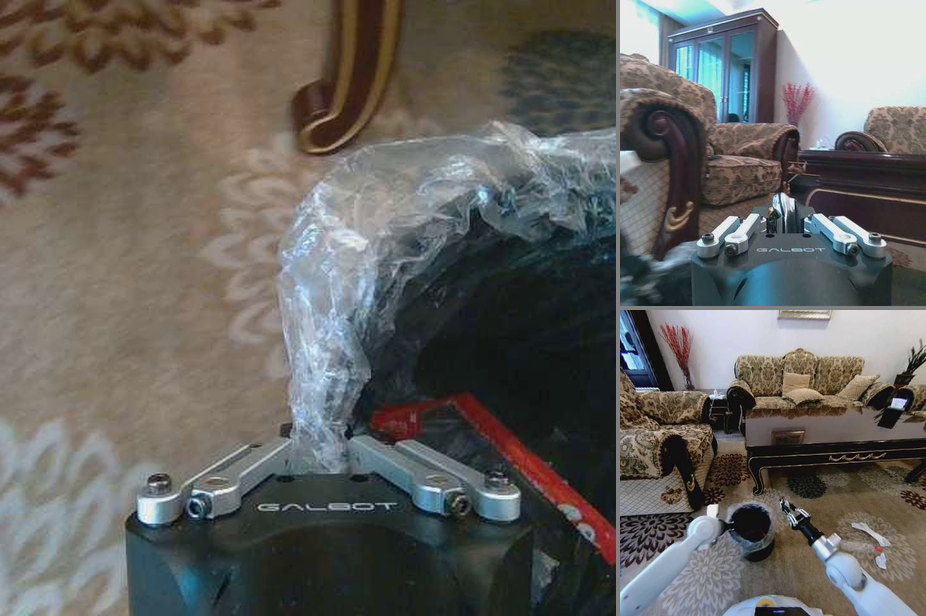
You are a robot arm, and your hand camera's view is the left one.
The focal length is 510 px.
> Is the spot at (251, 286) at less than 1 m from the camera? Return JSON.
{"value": true}
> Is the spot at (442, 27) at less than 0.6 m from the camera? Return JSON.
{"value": false}
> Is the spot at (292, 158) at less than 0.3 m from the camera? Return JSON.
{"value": false}
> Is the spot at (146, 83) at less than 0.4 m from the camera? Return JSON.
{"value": false}
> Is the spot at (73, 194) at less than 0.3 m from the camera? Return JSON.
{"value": false}
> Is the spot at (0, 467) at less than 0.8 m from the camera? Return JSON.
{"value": true}
